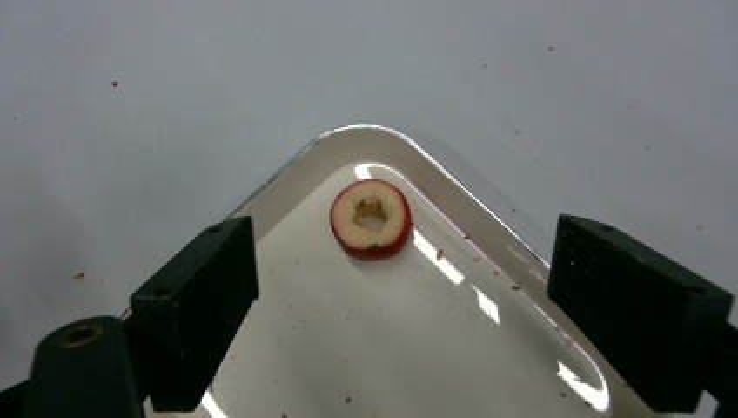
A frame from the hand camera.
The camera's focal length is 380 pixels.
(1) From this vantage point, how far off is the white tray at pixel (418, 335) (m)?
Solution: 0.137
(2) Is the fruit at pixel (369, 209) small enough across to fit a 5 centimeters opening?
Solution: Yep
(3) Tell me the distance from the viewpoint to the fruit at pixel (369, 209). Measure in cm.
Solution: 13.9
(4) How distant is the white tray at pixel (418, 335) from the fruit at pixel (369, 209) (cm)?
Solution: 4.9
